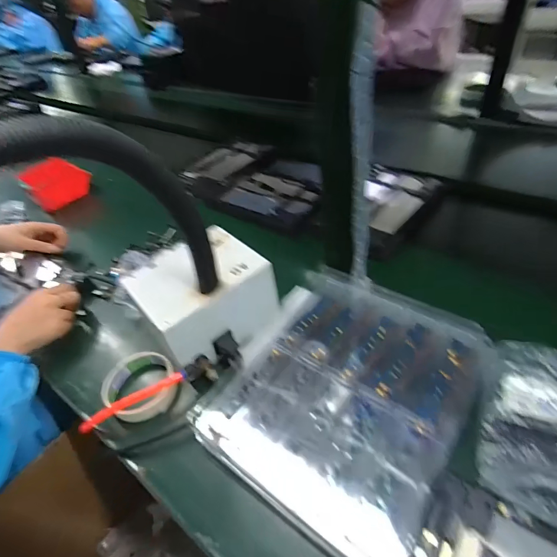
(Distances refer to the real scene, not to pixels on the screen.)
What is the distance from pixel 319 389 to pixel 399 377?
0.290 feet

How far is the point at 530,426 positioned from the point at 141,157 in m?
0.444

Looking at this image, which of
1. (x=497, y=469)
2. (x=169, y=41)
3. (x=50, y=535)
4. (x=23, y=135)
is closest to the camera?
(x=23, y=135)

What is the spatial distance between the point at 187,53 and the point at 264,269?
1427 mm

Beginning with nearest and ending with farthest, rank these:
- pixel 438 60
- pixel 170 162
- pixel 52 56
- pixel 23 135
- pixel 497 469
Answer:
pixel 23 135
pixel 497 469
pixel 438 60
pixel 170 162
pixel 52 56

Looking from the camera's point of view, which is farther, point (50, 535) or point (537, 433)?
point (50, 535)

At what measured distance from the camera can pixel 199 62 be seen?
60.06 inches

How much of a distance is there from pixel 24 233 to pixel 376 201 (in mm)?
649

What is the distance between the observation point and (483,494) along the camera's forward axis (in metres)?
0.315

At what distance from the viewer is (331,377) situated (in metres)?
0.411

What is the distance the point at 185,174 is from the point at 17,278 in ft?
1.306

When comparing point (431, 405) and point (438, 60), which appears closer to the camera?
point (431, 405)

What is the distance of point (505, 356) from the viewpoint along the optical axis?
1.330 ft

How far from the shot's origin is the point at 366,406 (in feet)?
1.258

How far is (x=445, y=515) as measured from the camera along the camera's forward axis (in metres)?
0.308

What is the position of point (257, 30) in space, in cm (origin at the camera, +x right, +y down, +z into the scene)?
(-8.2, -96.7, 142.2)

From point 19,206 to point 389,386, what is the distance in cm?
88.3

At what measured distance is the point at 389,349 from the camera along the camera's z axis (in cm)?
42.7

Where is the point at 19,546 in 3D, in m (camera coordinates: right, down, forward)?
(-0.443, 0.459, 0.624)

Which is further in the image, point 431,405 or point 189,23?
point 189,23

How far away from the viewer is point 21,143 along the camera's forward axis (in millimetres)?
232

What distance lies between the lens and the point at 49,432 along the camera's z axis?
0.649 metres

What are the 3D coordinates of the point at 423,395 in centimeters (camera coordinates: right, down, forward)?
(15.3, 12.3, 38.3)
